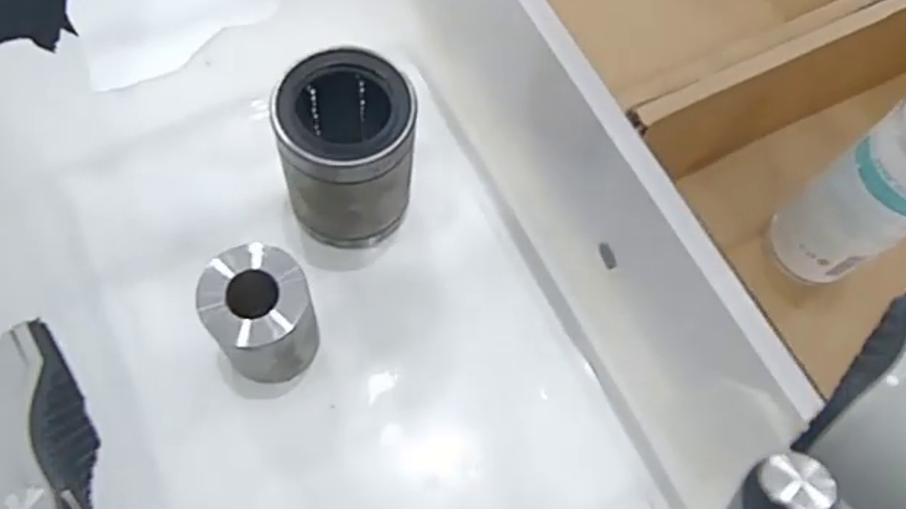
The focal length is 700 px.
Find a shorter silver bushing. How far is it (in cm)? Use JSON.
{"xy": [253, 291], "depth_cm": 24.4}
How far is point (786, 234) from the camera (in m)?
0.294
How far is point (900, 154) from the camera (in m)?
0.227
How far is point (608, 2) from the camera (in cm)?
35.6
